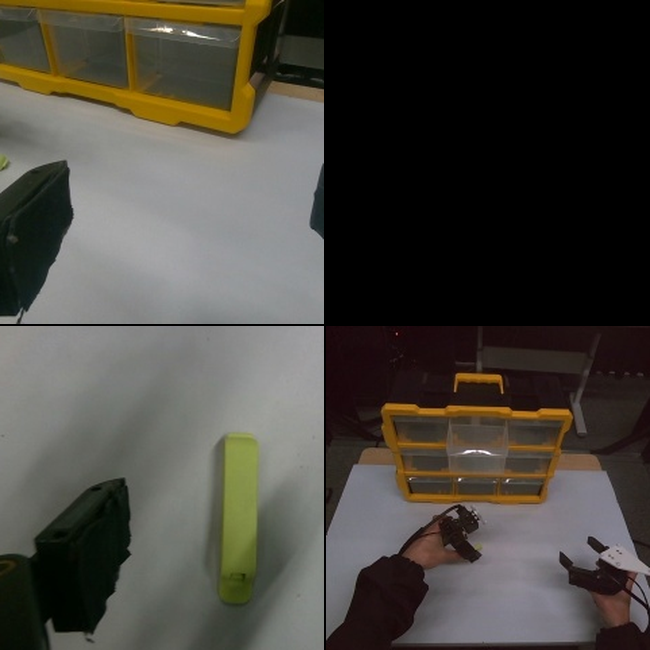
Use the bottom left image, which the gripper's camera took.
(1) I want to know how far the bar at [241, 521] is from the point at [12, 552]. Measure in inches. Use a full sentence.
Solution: Measured point to point, the bar at [241, 521] and the point at [12, 552] are 3.8 in apart.
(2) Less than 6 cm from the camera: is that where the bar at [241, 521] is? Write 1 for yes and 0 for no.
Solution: 0
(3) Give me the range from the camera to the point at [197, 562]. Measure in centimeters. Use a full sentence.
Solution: Along the camera's viewing axis, the point at [197, 562] is 12.6 cm out.
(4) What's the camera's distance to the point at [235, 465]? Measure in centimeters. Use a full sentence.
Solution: The estimated depth of the point at [235, 465] from the camera is 11.7 cm.
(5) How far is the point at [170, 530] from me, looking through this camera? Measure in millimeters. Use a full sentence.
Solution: In camera coordinates, the point at [170, 530] has a depth of 129 mm.
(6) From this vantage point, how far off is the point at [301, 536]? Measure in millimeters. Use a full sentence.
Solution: The point at [301, 536] appears at a camera distance of 121 mm.
